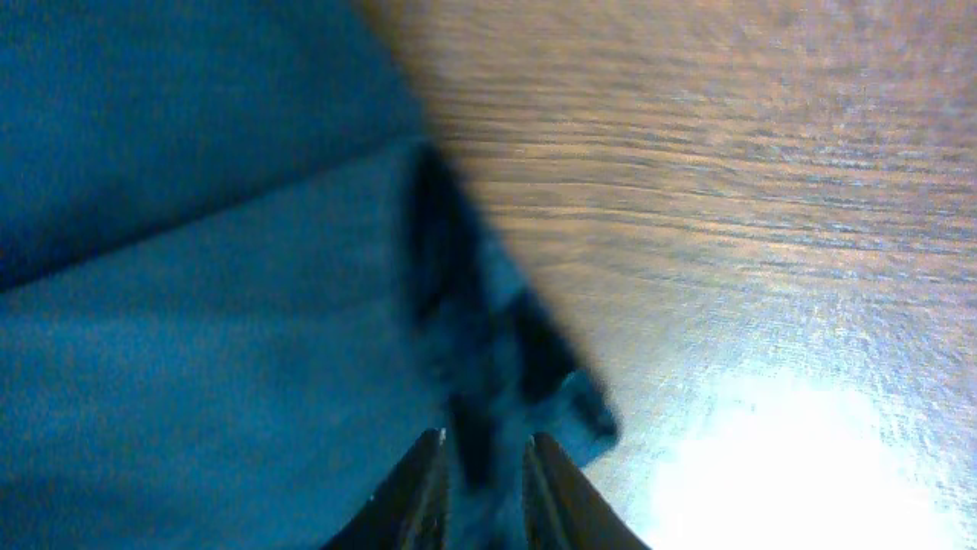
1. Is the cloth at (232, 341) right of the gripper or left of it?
Left for the cloth at (232, 341).
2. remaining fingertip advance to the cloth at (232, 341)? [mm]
Looks like 68 millimetres.
